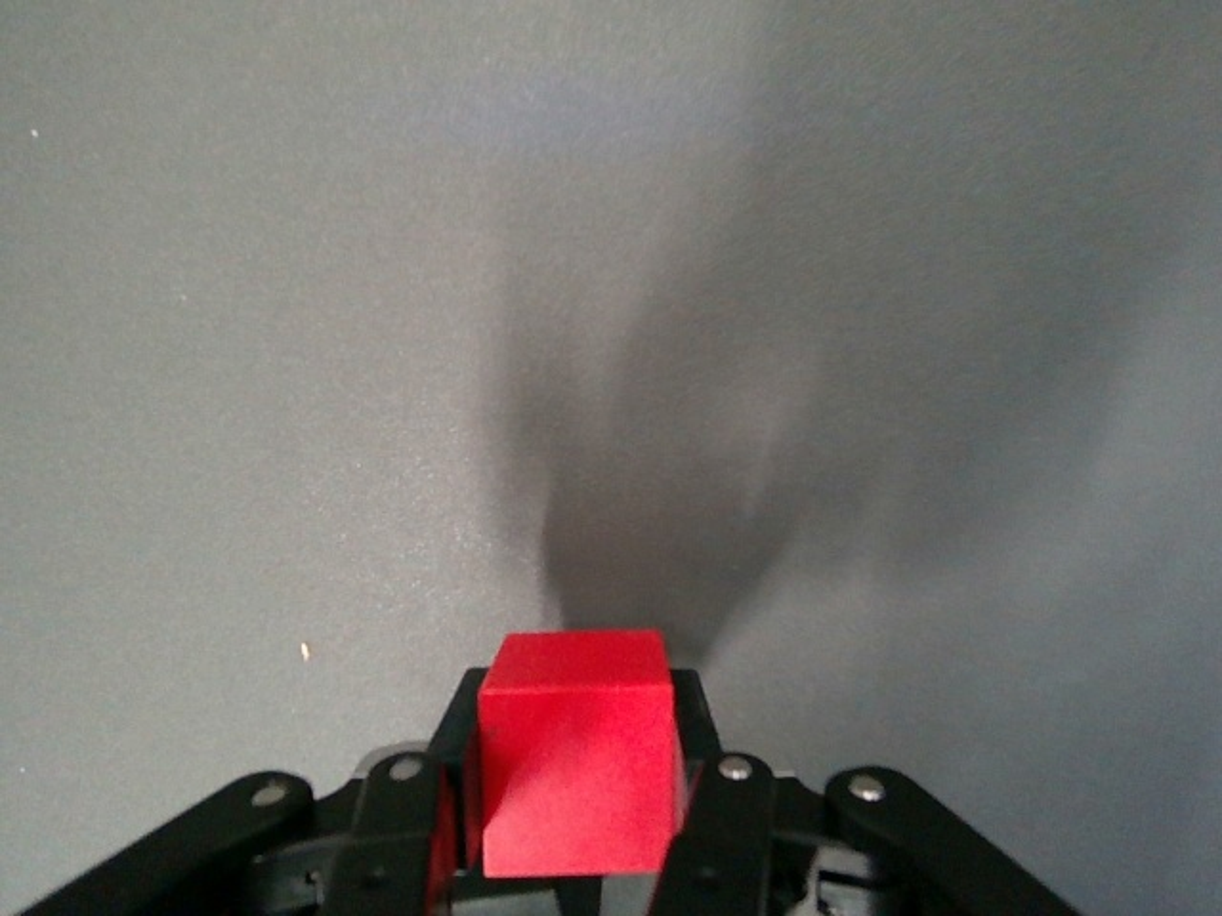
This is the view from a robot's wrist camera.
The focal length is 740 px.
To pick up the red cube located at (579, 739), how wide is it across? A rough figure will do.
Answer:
3 centimeters
